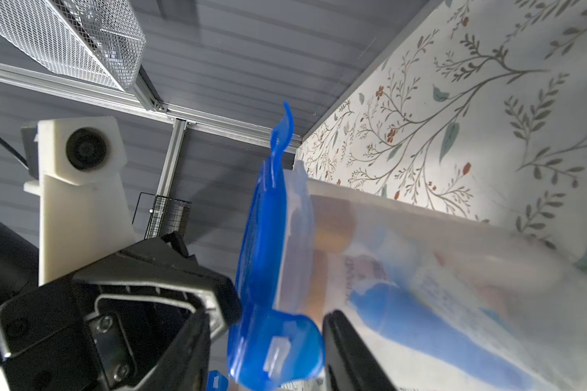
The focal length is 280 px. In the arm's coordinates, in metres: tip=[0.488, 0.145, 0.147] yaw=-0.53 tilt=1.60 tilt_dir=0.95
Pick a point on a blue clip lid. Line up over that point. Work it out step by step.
Blue clip lid: pixel (275, 346)
Spot straight below the gripper: (285, 328)
Gap right in the picture ~ -0.003 m
Gap up in the picture ~ -0.005 m
Picture right, in the arm's axes = (cos(yaw), sin(yaw)) = (cos(-0.53), sin(-0.53)) = (0.863, -0.506)
Picture up, in the arm's axes = (-sin(yaw), cos(yaw)) = (0.506, 0.863)
Move = gap right * picture right + gap up * picture up = -0.003 * (0.863, -0.506) + (-0.005) * (0.506, 0.863) = (-0.005, -0.003) m
Goal = tip + move = (0.488, 0.145) + (-0.005, -0.003) = (0.483, 0.142) m
Distance to move = sqrt((-0.005)**2 + (-0.003)**2) = 0.006 m
Lined up already (within 0.02 m)? 0.006 < 0.02, so yes
